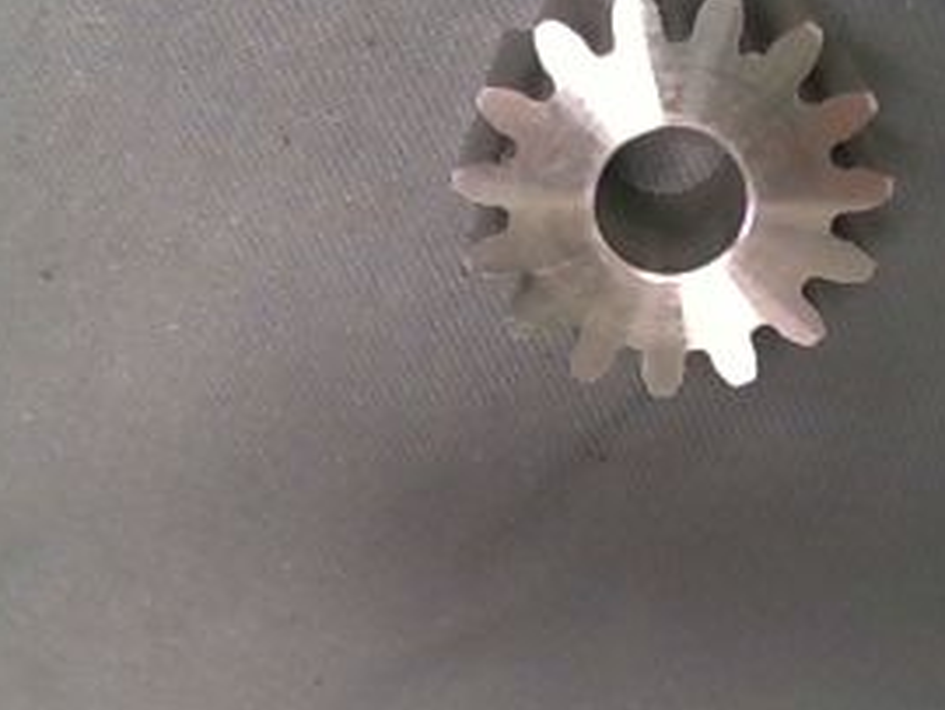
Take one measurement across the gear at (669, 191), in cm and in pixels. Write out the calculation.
Real size ≈ 3.8 cm
Edge pixels: (548, 330), (814, 28)
Size in pixels = √((814 − 548)² + (330 − 28)²) = 402 px
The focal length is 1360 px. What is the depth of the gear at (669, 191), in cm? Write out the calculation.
Depth = focal length × real size ÷ size in pixels = 1360 × 3.8 ÷ 402 = 12.9 cm
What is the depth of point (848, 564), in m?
0.177
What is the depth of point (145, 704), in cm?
19.9
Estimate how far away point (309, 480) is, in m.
0.177
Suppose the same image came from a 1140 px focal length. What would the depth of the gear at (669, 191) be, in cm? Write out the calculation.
Depth = focal length × real size ÷ size in pixels = 1140 × 3.8 ÷ 402 = 10.8 cm
